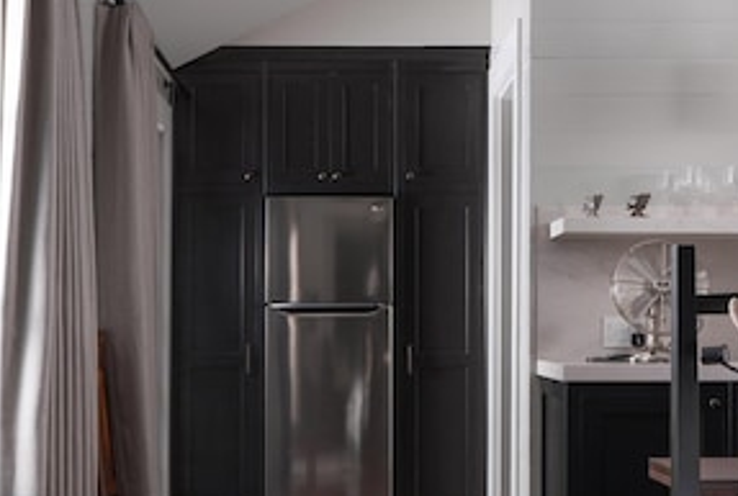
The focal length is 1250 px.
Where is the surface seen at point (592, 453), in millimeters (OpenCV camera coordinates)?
(765, 705, 4284)

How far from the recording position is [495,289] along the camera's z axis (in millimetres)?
5916

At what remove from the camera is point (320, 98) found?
6.15m

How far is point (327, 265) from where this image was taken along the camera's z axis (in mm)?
5996

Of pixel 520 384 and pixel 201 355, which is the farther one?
pixel 201 355

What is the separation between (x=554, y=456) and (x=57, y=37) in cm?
240

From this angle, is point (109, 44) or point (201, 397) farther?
point (201, 397)

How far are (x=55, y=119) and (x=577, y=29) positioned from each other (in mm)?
2448

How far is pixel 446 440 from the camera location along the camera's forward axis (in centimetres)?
605

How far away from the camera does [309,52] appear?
6158 mm

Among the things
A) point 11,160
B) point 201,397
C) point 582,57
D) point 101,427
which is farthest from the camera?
point 201,397

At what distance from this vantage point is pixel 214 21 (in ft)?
18.5

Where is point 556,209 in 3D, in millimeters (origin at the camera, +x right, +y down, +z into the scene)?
(709, -143, 4810)

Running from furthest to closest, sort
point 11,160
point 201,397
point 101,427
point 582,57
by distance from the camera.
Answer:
point 201,397 > point 582,57 > point 101,427 > point 11,160

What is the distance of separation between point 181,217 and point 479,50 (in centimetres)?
165

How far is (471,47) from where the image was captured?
20.3ft

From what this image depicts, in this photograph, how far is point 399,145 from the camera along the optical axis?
612cm

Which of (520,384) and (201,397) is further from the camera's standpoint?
(201,397)

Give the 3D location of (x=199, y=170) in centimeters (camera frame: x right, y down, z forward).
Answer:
(-82, -37, 609)

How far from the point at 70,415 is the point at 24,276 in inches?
16.2

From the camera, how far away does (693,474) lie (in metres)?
2.65

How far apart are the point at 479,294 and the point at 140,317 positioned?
225cm

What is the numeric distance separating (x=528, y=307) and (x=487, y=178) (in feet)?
4.60
